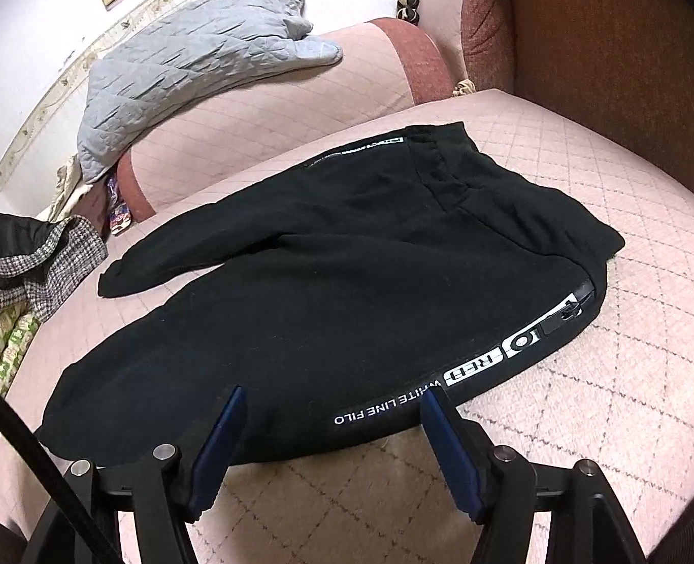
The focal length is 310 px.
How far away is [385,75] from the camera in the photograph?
517 millimetres

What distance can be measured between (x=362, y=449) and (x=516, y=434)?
7.3 cm

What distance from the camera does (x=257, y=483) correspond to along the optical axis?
13.5 cm

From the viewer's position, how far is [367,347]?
167mm

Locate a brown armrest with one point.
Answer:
(616, 58)

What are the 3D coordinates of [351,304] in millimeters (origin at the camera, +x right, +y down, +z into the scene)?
(3, 14, 195)

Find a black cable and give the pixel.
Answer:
(33, 464)

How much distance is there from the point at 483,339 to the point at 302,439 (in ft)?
0.336

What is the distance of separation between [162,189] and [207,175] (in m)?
0.124

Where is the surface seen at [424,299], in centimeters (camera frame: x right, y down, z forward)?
(4.4, 1.0, 17.7)

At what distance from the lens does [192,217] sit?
16.17 inches

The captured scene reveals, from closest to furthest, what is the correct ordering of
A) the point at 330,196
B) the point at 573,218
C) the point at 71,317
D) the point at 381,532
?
1. the point at 381,532
2. the point at 573,218
3. the point at 330,196
4. the point at 71,317

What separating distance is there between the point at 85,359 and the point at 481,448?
0.383 metres

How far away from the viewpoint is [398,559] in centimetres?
8.9

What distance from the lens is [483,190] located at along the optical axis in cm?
21.7

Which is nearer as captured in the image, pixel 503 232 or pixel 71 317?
pixel 503 232

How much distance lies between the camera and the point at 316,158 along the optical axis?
394mm

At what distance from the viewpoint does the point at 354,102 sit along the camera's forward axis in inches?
21.45

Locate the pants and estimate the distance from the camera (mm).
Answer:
[338, 282], 215 mm

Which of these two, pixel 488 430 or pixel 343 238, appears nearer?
pixel 488 430
